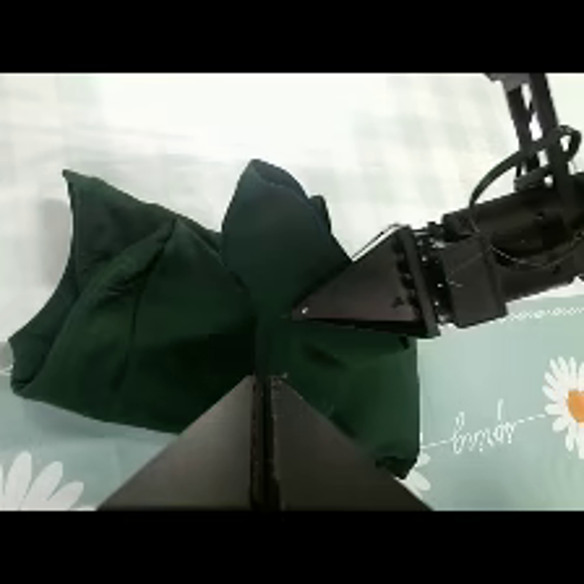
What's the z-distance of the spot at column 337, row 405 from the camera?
approx. 50.9 cm
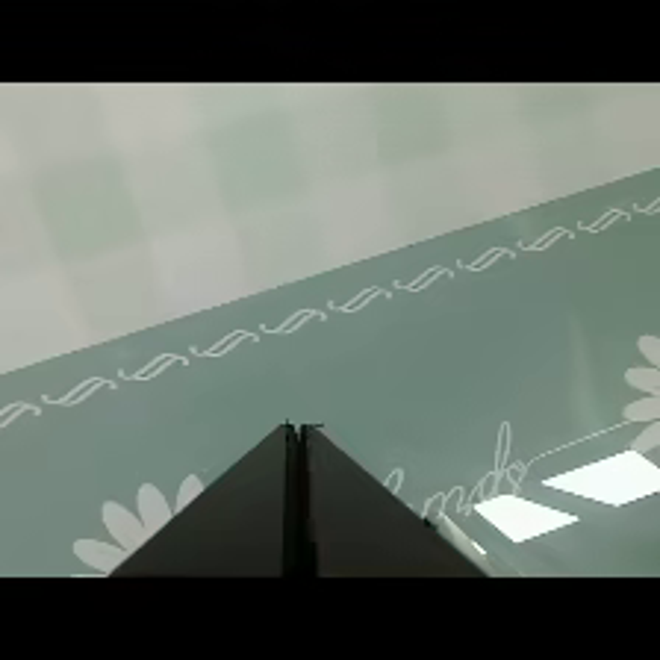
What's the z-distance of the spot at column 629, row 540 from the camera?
approx. 40.9 cm
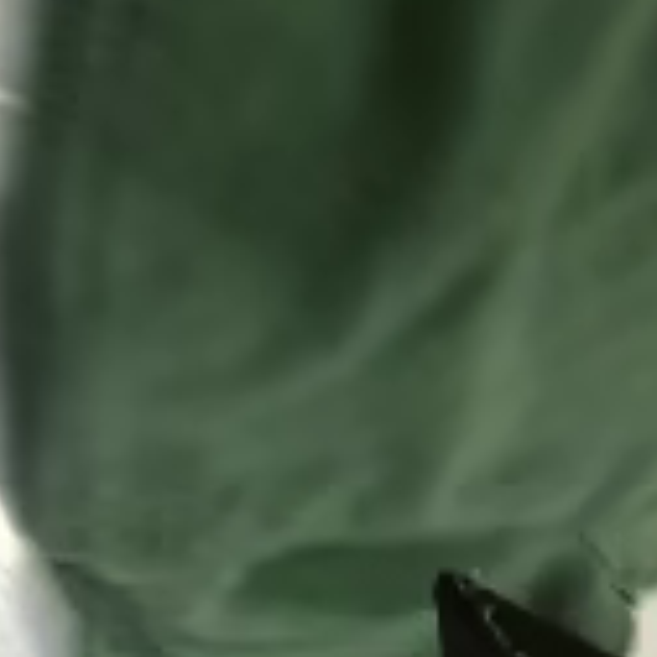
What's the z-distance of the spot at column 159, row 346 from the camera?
approx. 18.9 cm
